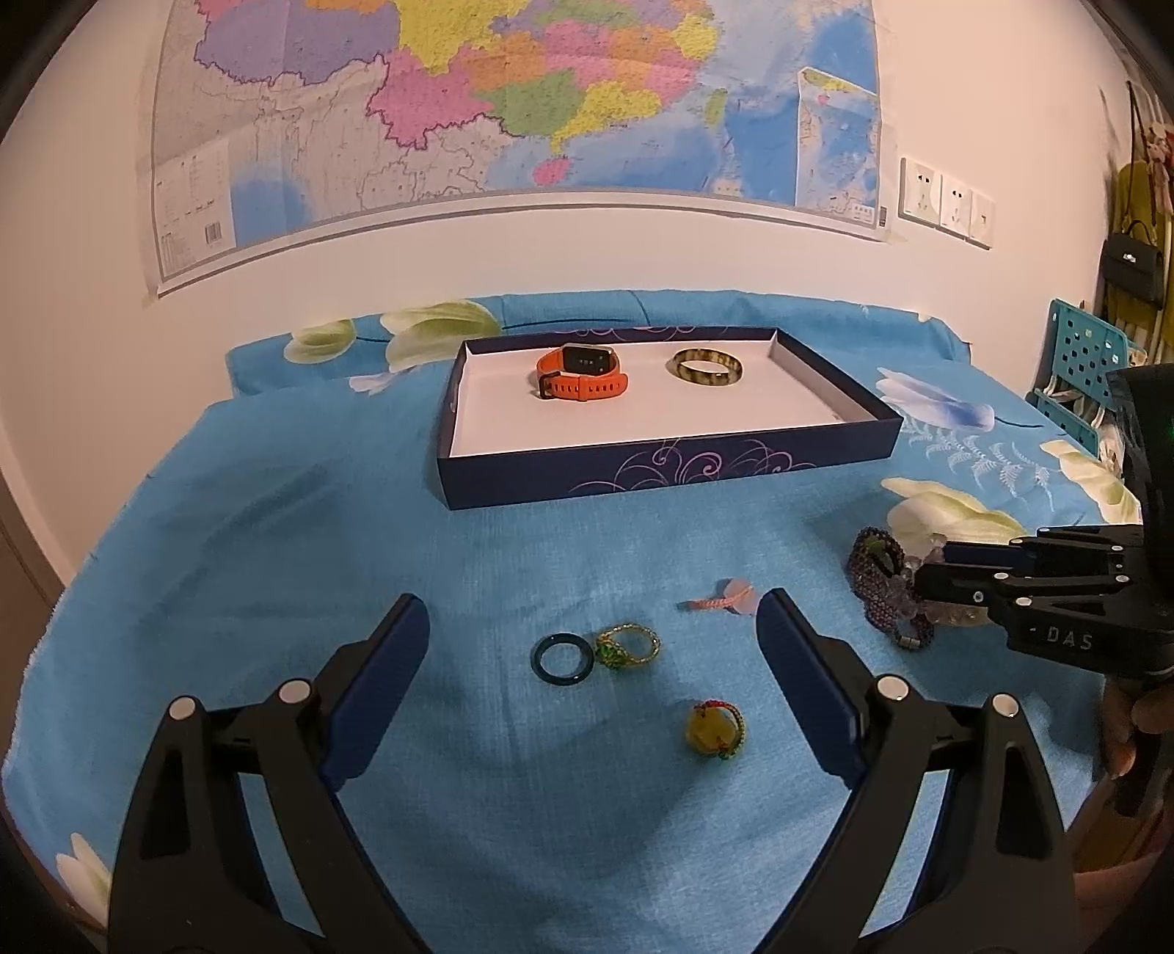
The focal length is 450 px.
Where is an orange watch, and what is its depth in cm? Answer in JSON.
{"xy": [588, 379], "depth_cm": 31.9}
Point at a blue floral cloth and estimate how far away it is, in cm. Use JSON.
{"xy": [523, 813], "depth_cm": 10.9}
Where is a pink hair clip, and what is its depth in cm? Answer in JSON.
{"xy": [739, 597], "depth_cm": 18.1}
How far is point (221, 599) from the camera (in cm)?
16.4
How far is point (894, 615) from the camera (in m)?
0.164
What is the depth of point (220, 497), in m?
0.227
